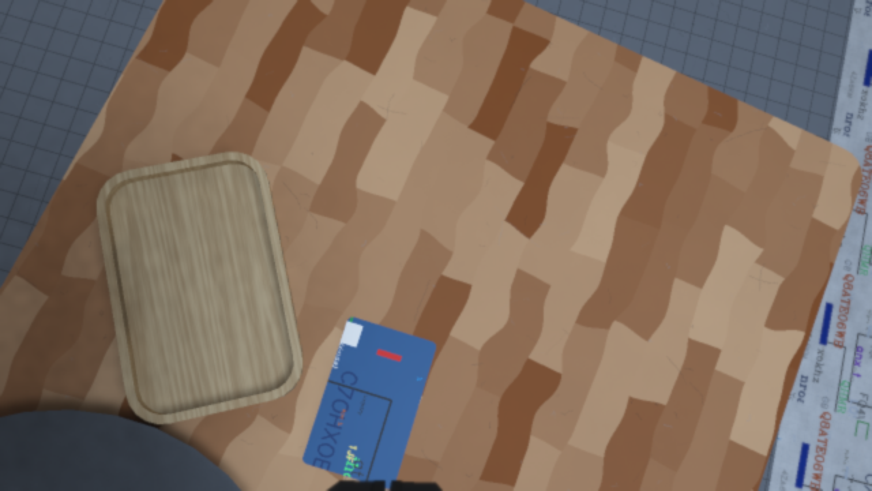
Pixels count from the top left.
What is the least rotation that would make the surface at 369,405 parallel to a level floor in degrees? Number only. 0
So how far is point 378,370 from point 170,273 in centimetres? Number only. 13.1
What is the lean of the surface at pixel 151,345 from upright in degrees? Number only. 90
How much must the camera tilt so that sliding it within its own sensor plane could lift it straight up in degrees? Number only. 79
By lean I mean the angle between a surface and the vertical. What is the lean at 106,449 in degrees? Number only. 72
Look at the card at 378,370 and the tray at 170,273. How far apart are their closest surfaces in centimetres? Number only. 1.5
